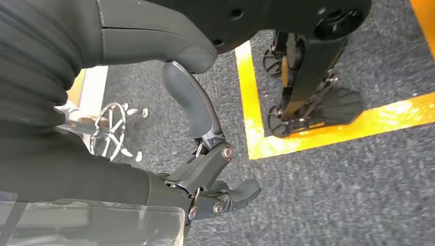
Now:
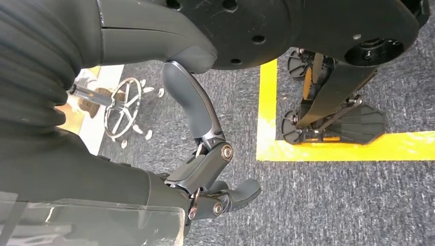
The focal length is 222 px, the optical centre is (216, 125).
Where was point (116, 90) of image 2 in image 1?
[99, 118]
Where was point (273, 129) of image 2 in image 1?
[260, 127]
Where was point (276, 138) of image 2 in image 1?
[265, 135]
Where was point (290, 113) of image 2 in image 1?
[273, 108]
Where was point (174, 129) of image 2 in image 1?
[164, 146]
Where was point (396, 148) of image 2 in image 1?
[377, 122]
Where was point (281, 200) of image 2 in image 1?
[281, 194]
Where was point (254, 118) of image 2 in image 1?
[241, 120]
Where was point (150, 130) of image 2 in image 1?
[139, 152]
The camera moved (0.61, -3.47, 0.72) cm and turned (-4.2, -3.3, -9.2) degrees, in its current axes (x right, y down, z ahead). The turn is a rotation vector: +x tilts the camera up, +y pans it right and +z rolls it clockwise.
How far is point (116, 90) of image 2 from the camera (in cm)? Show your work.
Match in image 1: (99, 118)
Lens distortion: small
With the camera's turn undone = (99, 118) rotated by (4.2, 3.3, 9.2) degrees = (118, 85)
Parallax in y = 85 - 90 = -5 px, too small to triangulate
Depth ≈ 130.0 cm
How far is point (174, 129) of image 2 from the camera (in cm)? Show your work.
Match in image 1: (164, 146)
Lens distortion: small
With the camera's turn undone = (164, 146) rotated by (4.2, 3.3, 9.2) degrees = (176, 122)
Parallax in y = 122 - 129 = -7 px, too small to triangulate
Depth ≈ 104.0 cm
